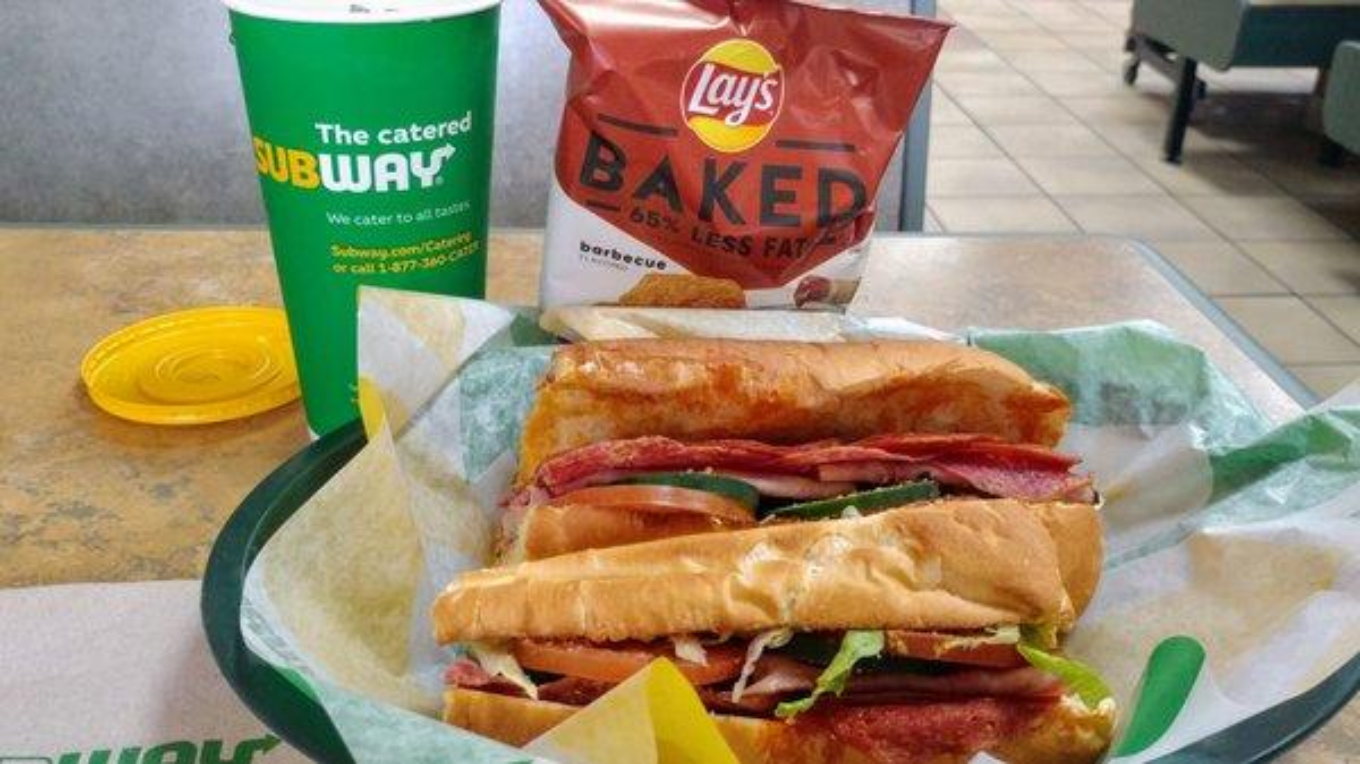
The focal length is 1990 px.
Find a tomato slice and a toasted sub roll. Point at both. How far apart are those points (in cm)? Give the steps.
Tomato slice: pixel (624, 660), depth ≈ 52.3 cm
Toasted sub roll: pixel (778, 581), depth ≈ 52.6 cm
Gap in the image plane ≈ 4.6 cm
Depth gap = 52.6 − 52.3 = 0.3 cm
Distance = √(gap in the image plane² + depth gap²) = √(4.6² + 0.3²) = 4.6 cm
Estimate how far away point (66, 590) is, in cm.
56.4
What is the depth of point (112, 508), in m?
0.604
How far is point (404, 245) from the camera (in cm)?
57.1
